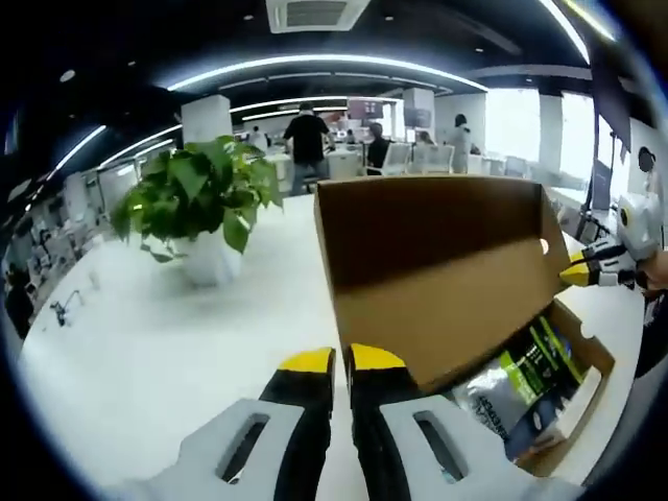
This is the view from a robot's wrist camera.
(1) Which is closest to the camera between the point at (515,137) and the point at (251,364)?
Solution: the point at (251,364)
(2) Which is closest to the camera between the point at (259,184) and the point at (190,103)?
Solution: the point at (259,184)
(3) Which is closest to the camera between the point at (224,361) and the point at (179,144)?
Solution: the point at (224,361)
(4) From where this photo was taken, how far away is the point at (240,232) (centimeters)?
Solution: approximately 31.4 centimeters
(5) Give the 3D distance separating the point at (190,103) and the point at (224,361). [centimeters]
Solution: approximately 584.8 centimeters
